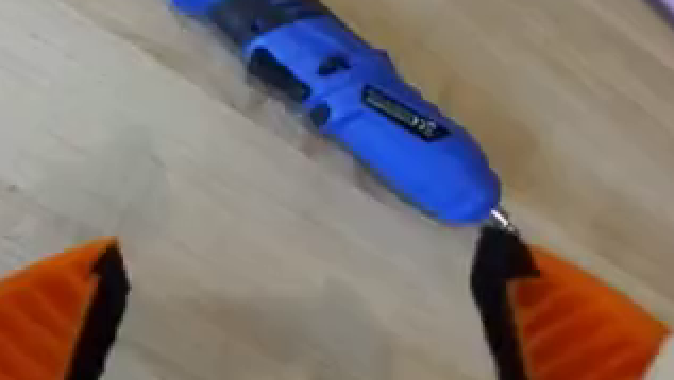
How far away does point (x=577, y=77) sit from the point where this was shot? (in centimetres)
Looking through the camera, point (x=577, y=77) is about 51 centimeters away.
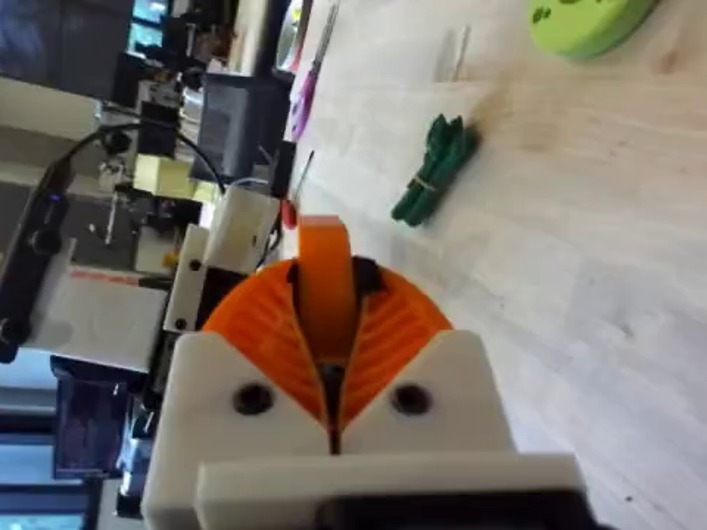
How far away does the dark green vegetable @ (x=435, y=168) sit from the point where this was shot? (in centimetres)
Looking through the camera, the dark green vegetable @ (x=435, y=168) is about 42 centimeters away.
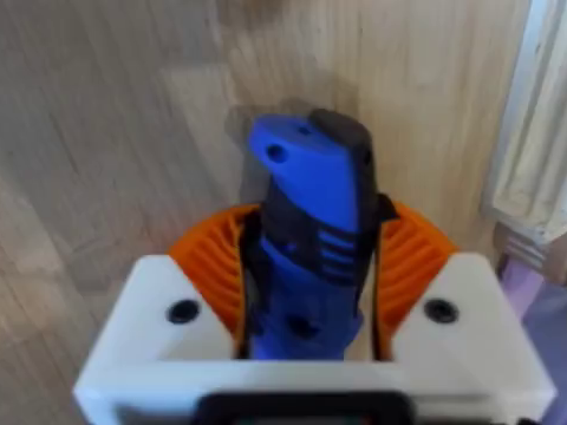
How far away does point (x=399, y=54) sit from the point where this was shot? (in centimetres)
Looking through the camera, point (x=399, y=54) is about 21 centimeters away.
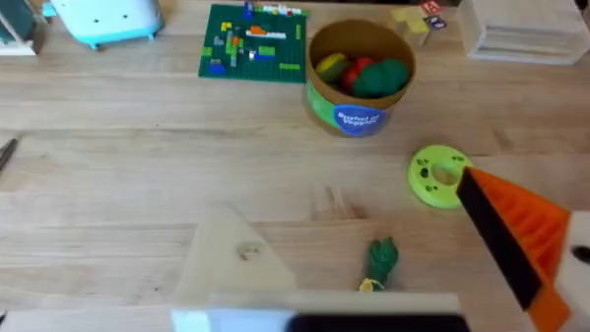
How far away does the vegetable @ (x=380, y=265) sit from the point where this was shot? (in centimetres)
Looking through the camera, the vegetable @ (x=380, y=265) is about 40 centimeters away.
